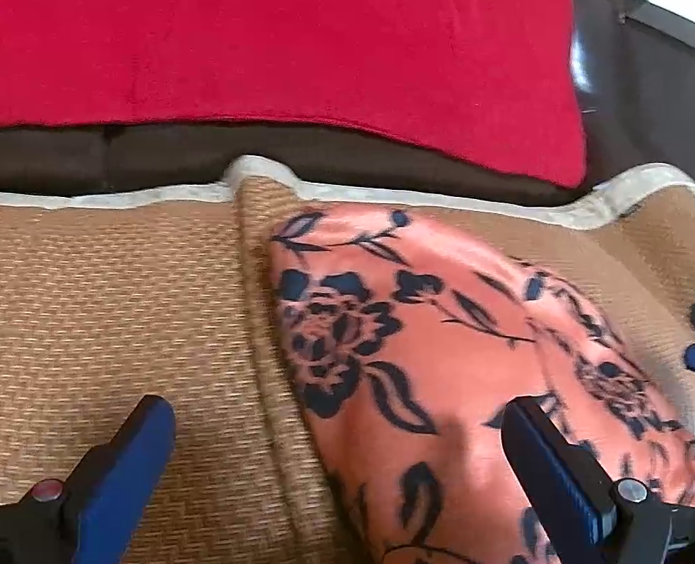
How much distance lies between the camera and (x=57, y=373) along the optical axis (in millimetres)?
197

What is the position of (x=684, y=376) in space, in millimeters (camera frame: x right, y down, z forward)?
(331, 92, 325)

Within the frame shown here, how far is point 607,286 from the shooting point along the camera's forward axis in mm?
423

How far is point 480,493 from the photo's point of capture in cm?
11.9

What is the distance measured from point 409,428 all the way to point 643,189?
631mm

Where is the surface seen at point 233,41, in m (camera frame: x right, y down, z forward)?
(-0.119, -0.255, 0.399)

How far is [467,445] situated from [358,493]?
0.145ft

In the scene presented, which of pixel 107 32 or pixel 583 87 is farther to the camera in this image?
pixel 583 87

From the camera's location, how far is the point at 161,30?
1.212 ft

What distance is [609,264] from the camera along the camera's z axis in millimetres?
469

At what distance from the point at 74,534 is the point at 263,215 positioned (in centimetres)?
28.7

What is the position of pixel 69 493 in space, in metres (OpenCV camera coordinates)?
(-0.054, 0.042, 0.066)

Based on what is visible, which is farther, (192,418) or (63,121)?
(63,121)

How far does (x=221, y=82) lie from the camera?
1.343ft

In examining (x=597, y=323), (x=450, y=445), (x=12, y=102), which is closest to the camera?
(x=450, y=445)

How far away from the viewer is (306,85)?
439 mm

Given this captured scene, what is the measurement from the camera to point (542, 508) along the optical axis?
0.086 meters

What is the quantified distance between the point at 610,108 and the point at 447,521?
0.837 meters

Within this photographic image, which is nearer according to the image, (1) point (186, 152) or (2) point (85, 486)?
(2) point (85, 486)

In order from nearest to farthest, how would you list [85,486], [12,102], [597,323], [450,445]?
[85,486] < [450,445] < [597,323] < [12,102]

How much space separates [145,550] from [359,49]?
493 millimetres

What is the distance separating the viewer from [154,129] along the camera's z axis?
407 millimetres

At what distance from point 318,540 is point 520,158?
1.795 feet
